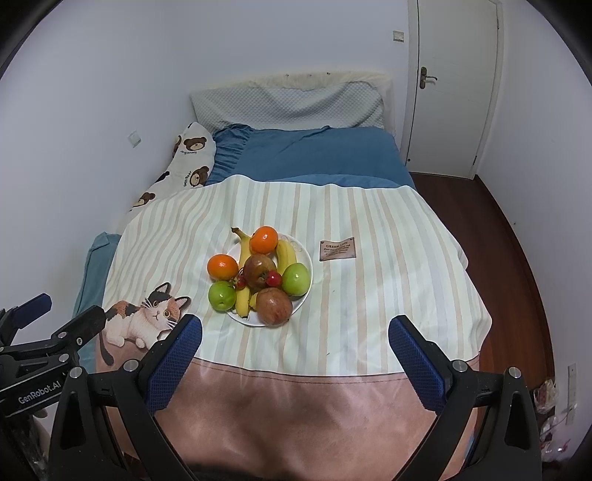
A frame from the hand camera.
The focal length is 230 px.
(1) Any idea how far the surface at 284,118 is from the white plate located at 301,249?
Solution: About 63.0 inches.
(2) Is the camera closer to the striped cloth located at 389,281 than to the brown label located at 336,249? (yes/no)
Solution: yes
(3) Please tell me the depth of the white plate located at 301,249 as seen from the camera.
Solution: About 19.7 inches from the camera.
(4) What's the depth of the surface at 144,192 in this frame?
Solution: It's roughly 50.1 inches from the lens.
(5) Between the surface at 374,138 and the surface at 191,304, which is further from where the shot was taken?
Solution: The surface at 374,138 is further.
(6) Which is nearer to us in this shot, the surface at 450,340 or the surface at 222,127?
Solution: The surface at 450,340 is in front.
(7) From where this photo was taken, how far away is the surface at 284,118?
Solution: 64.7 inches, roughly.
